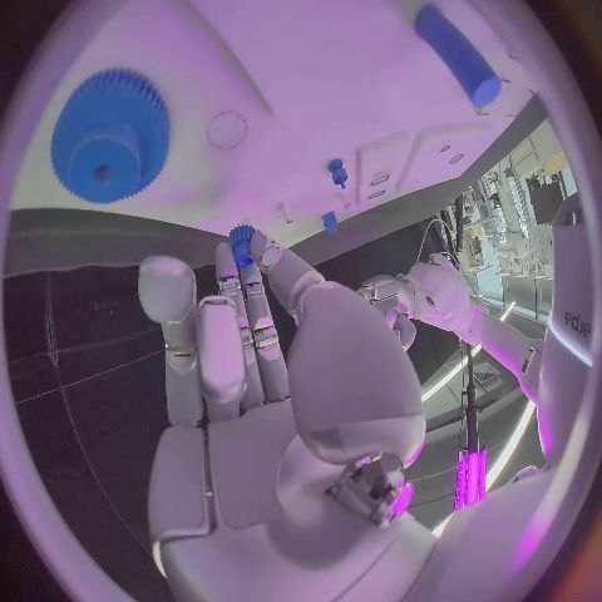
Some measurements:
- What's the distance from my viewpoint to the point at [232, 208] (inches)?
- About 5.8in.
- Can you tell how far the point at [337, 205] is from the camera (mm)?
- About 222mm.
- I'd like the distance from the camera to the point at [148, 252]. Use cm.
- About 14.5cm.
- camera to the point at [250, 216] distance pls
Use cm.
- About 17.4cm.
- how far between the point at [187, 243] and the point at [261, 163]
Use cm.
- About 12.7cm.
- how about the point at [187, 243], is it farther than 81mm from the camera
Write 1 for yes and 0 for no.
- 1
